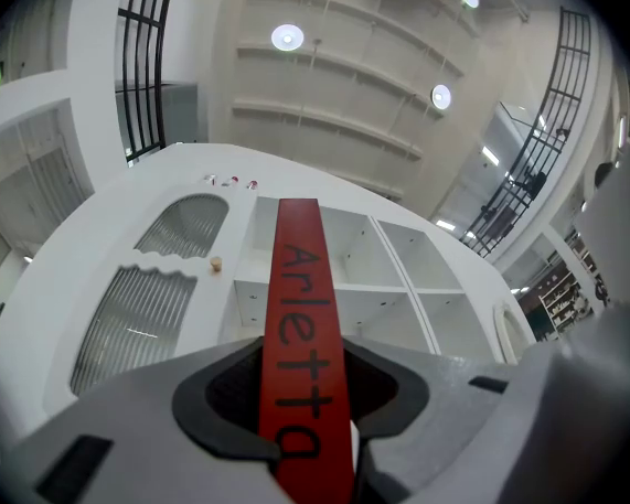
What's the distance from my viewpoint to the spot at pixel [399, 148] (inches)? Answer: 167.2 inches.
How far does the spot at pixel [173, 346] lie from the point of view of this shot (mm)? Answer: 157 millimetres.
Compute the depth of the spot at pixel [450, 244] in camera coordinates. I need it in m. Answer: 1.422 metres.
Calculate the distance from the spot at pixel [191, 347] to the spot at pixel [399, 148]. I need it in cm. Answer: 583.2 centimetres.
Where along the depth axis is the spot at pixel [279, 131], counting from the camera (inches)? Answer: 139.0 inches.
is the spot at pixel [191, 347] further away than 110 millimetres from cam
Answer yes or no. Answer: Yes.
